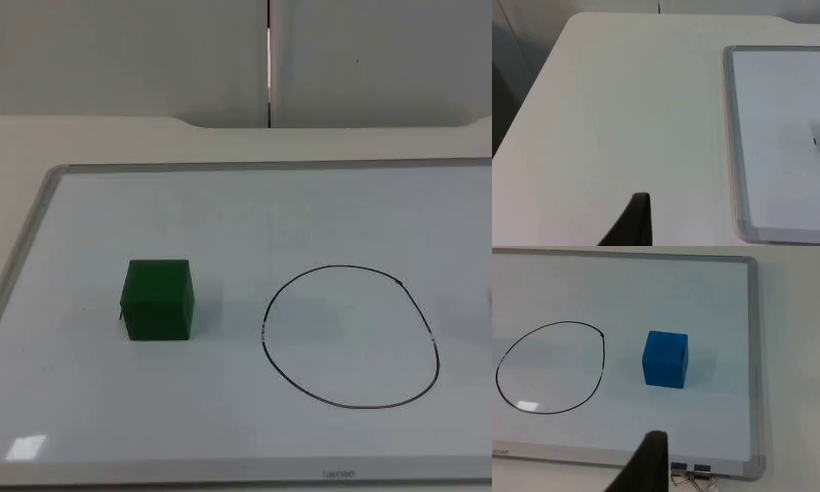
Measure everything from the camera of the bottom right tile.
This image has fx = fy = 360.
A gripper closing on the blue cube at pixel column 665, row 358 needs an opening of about 5.6 centimeters.
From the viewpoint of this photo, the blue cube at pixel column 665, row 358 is 42.9 centimeters away.
